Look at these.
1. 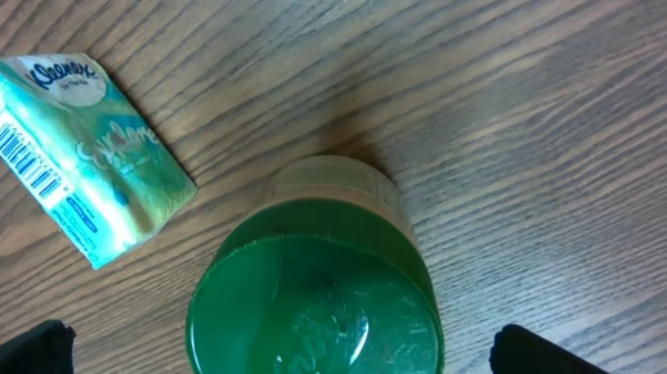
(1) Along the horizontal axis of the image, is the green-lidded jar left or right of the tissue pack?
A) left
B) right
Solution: B)
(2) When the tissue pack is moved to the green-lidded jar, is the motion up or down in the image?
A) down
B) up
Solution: A)
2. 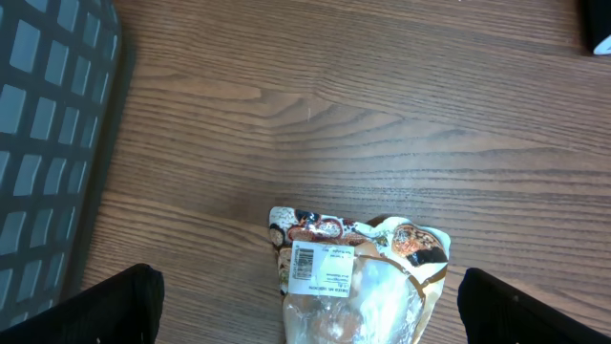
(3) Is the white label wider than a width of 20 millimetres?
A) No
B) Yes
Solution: B)
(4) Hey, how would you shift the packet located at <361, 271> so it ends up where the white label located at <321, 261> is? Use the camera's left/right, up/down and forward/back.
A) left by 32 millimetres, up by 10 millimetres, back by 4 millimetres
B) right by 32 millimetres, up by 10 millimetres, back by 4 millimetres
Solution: A)
